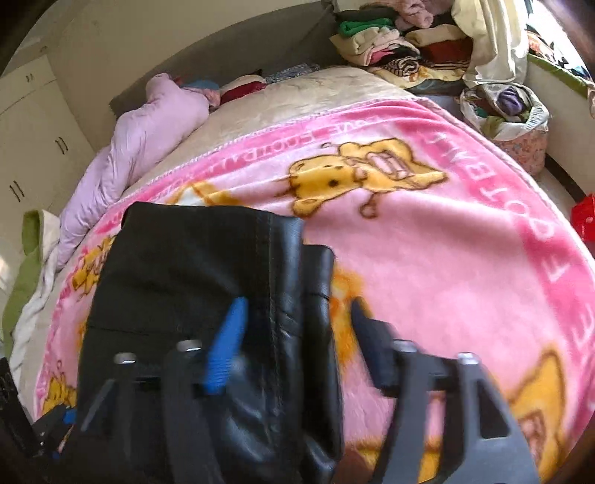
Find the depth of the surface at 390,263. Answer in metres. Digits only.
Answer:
0.19
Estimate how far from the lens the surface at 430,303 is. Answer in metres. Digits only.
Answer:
0.15
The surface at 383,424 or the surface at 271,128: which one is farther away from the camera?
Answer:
surface at 271,128
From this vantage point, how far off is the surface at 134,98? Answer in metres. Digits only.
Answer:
1.38
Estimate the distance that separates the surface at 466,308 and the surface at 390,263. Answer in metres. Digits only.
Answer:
0.08
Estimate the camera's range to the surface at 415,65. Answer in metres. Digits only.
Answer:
0.85
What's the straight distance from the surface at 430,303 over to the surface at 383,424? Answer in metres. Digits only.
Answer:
0.10
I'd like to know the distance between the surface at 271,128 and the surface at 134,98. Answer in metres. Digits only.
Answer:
1.96
